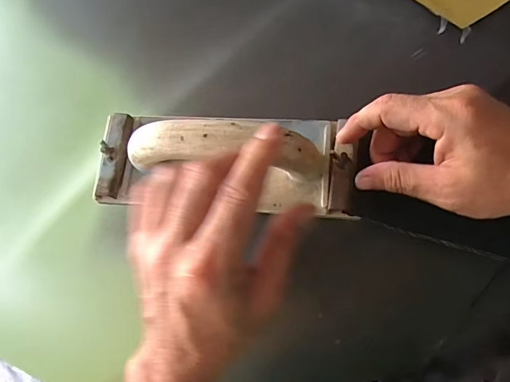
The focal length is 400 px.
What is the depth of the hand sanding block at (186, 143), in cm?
31.5
